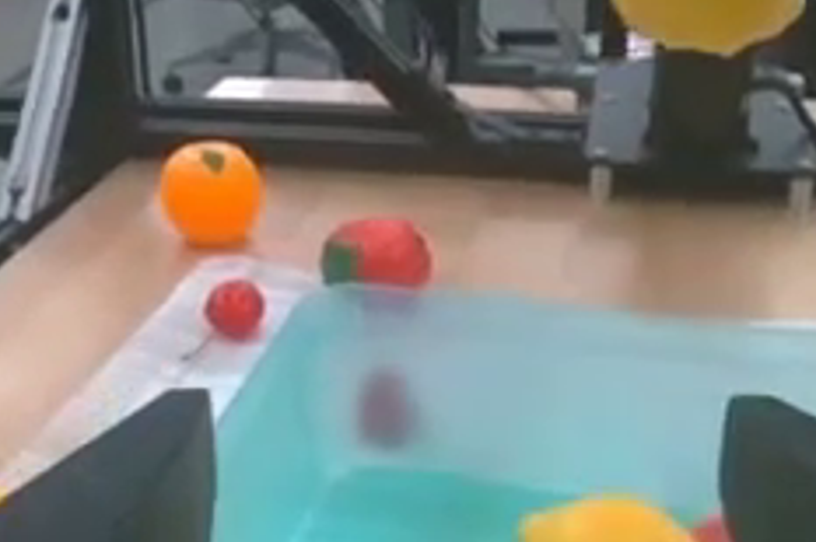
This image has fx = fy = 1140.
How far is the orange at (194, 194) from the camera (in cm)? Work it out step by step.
Real size ≈ 5.1 cm
Edge pixels: (159, 194), (260, 194)
Size in pixels = 260 - 159 = 101 px
Distance = focal length * real size / size in pixels = 1140 * 5.1 / 101 = 57.6 cm
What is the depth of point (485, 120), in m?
0.664
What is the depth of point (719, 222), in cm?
60.1
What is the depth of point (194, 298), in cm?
51.7
